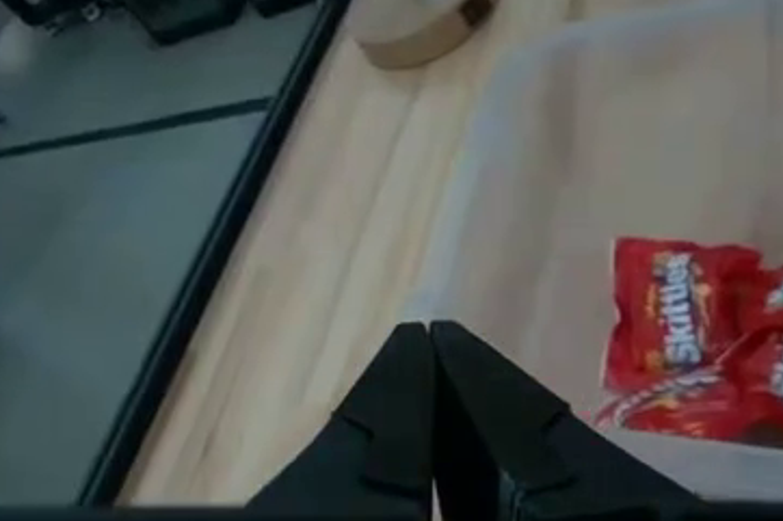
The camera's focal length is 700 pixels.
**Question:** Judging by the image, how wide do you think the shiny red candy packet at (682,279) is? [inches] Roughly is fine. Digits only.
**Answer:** 2

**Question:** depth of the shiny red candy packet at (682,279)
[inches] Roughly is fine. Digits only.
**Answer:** 13

